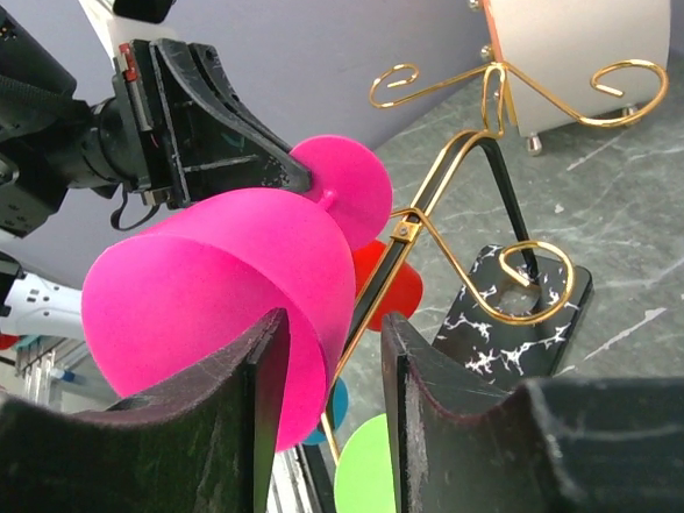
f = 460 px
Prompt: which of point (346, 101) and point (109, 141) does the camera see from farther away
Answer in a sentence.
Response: Of the two, point (346, 101) and point (109, 141), the farther is point (346, 101).

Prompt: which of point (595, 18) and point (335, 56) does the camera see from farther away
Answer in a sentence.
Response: Of the two, point (595, 18) and point (335, 56), the farther is point (335, 56).

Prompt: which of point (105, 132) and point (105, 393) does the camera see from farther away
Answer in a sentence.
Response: Of the two, point (105, 132) and point (105, 393), the farther is point (105, 393).

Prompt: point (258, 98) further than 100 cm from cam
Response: No

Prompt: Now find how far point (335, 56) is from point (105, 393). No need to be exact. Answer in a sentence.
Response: The estimated distance from point (335, 56) to point (105, 393) is 74 cm.

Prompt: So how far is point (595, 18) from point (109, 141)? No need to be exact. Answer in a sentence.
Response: The straight-line distance between point (595, 18) and point (109, 141) is 48 cm.

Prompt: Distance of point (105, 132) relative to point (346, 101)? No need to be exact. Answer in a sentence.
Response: The 3D distance between point (346, 101) and point (105, 132) comes to 55 cm.

